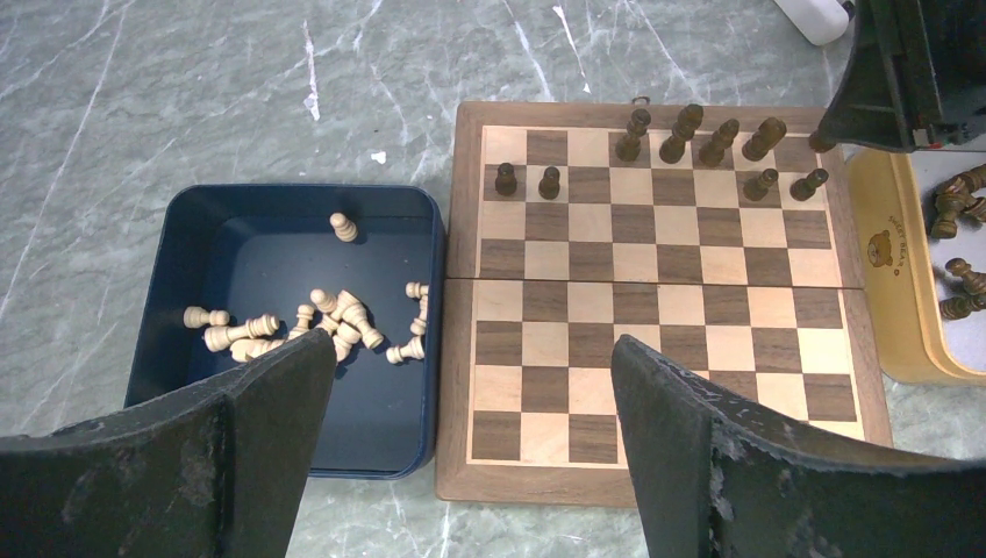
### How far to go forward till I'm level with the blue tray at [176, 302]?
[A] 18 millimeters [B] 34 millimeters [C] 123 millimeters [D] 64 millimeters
C

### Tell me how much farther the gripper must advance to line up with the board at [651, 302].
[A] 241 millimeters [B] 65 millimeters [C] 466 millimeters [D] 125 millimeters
D

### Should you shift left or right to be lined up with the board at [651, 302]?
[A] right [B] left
A

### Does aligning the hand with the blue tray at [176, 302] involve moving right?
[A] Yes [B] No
B

